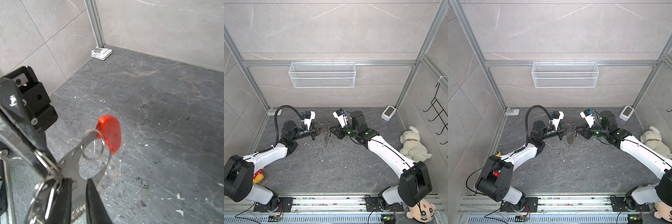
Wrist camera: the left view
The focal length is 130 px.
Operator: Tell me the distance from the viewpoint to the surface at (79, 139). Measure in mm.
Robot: 412 mm
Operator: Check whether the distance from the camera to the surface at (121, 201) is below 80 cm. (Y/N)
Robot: Y
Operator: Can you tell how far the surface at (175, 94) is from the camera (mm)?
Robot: 436 mm
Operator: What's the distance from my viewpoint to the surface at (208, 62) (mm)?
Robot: 478 mm
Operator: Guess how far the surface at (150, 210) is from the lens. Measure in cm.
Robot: 28.8 cm
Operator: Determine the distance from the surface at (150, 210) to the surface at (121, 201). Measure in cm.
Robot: 5.8 cm
